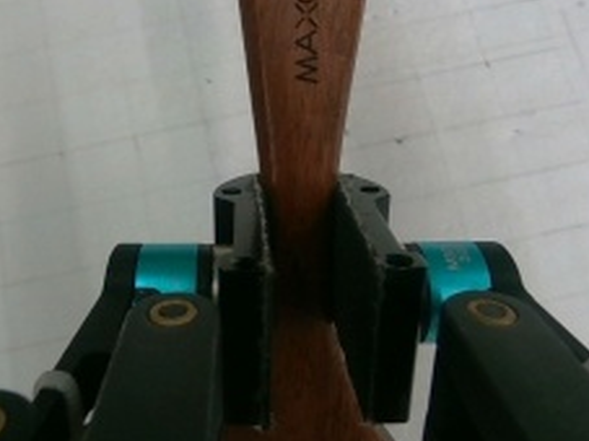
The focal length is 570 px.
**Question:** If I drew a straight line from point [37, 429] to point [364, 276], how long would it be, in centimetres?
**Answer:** My estimate is 4.5 centimetres.

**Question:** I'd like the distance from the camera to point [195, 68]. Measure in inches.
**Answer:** It's roughly 7.3 inches from the lens.

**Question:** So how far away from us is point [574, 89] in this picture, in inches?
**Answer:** Maybe 7.5 inches.

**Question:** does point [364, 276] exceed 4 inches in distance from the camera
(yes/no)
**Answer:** no

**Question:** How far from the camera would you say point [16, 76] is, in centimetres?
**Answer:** It's 18.1 centimetres away.

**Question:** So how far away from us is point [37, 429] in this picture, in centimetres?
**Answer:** It's about 5.4 centimetres away.

